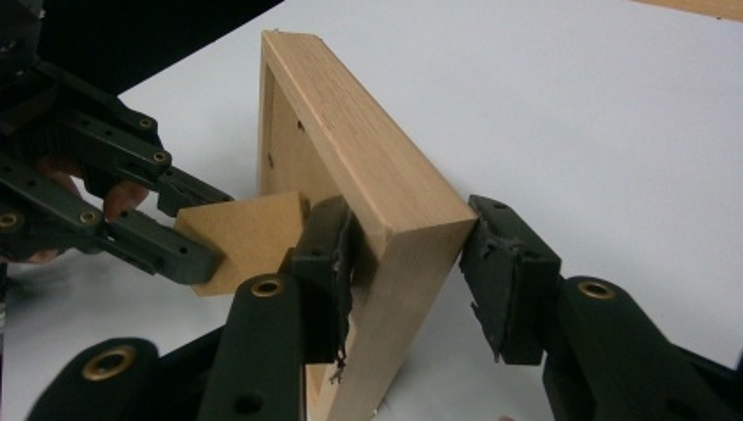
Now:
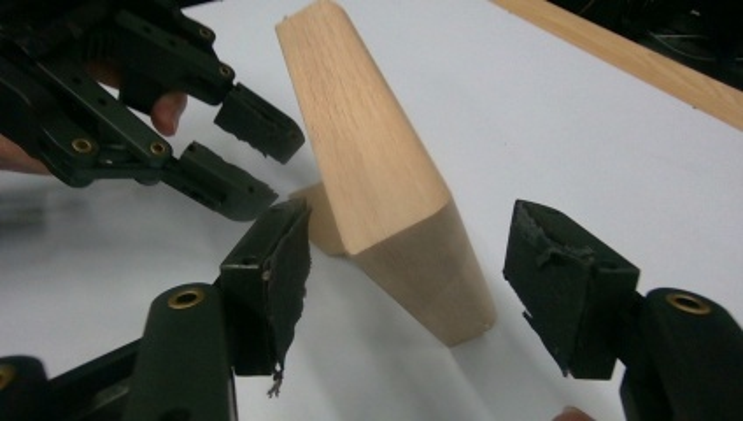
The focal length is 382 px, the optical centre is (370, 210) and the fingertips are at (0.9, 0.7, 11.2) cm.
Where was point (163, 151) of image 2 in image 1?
[94, 219]
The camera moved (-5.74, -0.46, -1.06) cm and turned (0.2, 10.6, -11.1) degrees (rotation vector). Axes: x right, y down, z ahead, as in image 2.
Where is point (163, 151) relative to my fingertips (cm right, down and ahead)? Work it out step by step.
Match in image 1: (94, 219)
Lens distortion: small
With the camera's turn undone = (94, 219) rotated by (-0.2, -10.6, 11.1) degrees = (-27, 152)
Disparity in x = -27 - 163 = -190 px
Pixels from centre = -27 - 370 = -397 px
Depth = (focal length * move right - pixels from centre * move ahead) / disparity = (382 * (-5.74) - (-397) * (-1.06)) / (-190) = (-2192.68 - 420.82) / (-190) = -2613.5 / (-190) = 13.8 cm
Right of the camera = (x - centre x) * depth / focal length = (163 - 370) * 13.8 / 382 = -7.5 cm
Down from the camera = (y - centre y) * depth / focal length = (151 - 210) * 13.8 / 382 = -2.1 cm
Offset = (right, down, depth) - fingertips = (-7.5, -2.1, 13.8) - (0.9, 0.7, 11.2) = (-8.4, -2.8, 2.6) cm
Between the fingers? no
